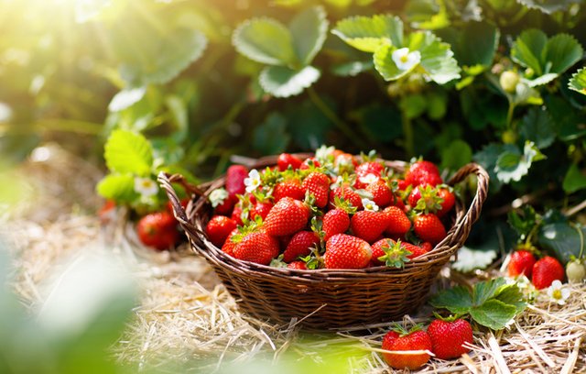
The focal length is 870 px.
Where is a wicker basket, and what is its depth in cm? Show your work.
Location: (326, 286)
Endpoints: (194, 250), (439, 269)
Span in the image = sqrt((439 - 194)^2 + (269 - 250)^2) = 246 px
True span ≈ 18.8 cm
Distance = focal length * true span / span in the image = 870 * 18.8 / 246 = 66.5 cm
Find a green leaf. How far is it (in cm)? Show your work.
Location: (370, 31)
Endpoints: (331, 31), (402, 31)
Span in the image = 402 - 331 = 71 px
True span ≈ 6.4 cm
Distance = focal length * true span / span in the image = 870 * 6.4 / 71 = 78.4 cm
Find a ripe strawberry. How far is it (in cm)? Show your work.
Location: (406, 346)
Endpoints: (383, 353), (430, 346)
Span in the image = sqrt((430 - 383)^2 + (353 - 346)^2) = 48 px
True span ≈ 3.5 cm
Distance = focal length * true span / span in the image = 870 * 3.5 / 48 = 63.4 cm
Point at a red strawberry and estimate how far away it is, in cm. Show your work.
Location: (347, 252)
Endpoints: (326, 251), (372, 253)
Span in the image = sqrt((372 - 326)^2 + (253 - 251)^2) = 46 px
True span ≈ 3.4 cm
Distance = focal length * true span / span in the image = 870 * 3.4 / 46 = 64.3 cm
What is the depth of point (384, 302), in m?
0.674
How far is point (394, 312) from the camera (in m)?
0.687
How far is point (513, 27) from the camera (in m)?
0.839
